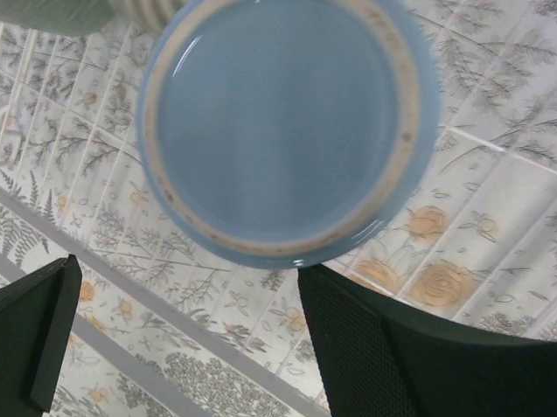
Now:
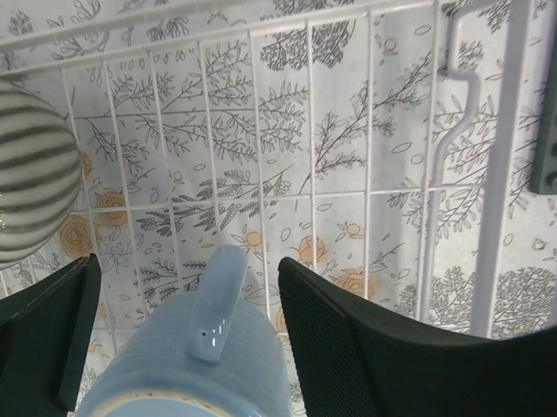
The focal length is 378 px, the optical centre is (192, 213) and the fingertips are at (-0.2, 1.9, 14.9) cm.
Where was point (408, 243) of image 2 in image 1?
[536, 272]
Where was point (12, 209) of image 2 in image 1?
out of view
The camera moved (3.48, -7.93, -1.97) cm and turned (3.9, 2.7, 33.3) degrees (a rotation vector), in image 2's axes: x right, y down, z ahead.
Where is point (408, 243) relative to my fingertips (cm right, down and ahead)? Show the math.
Match in image 1: (536, 272)
Lens distortion: small
With the camera's turn undone = (536, 272) rotated by (-3.9, -2.7, -33.3) degrees = (488, 108)
Shift in y = 108 − 243 = -135 px
Pixels from centre = 108 − 213 = -105 px
Depth = (focal length × move down − pixels from centre × move ahead) ÷ shift = (378 × (-7.93) − (-105) × (-1.97)) ÷ (-135) = (-2997.54 − 206.85) ÷ (-135) = -3204.39 ÷ (-135) = 23.7 cm
Right of the camera ≈ 13.7 cm
Down from the camera ≈ 1.9 cm
From the fingertips = (right, down, depth) − fingertips = (13.7, 1.9, 23.7) − (-0.2, 1.9, 14.9) = (13.9, 0.0, 8.8) cm
Between the fingers? no
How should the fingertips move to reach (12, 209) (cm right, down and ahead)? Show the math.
Match in image 1: out of view, so can't triangulate
Depth by eye ≈ 16.3 cm
Right of the camera = (x − centre x) × depth ÷ focal length = (12 − 192) × 16.3 ÷ 378 = -7.8 cm
Down from the camera = (y − centre y) × depth ÷ focal length = (209 − 213) × 16.3 ÷ 378 = -0.2 cm
From the fingertips = (right, down, depth) − fingertips = (-7.8, -0.2, 16.3) − (-0.2, 1.9, 14.9) = (-7.6, -2.1, 1.4) cm
Between the fingers? no
